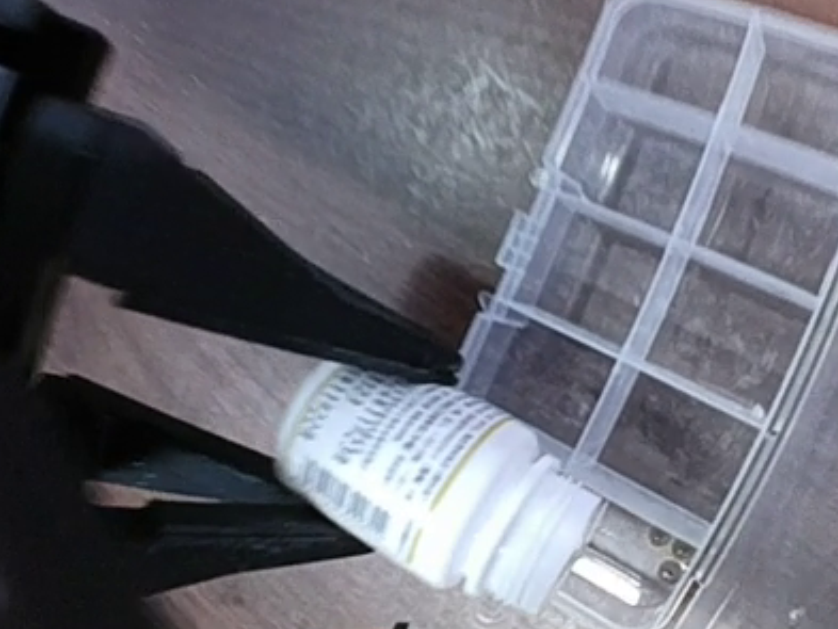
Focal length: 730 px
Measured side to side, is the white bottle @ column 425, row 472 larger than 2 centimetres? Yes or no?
yes

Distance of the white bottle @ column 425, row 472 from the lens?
Roughly 4.5 inches.

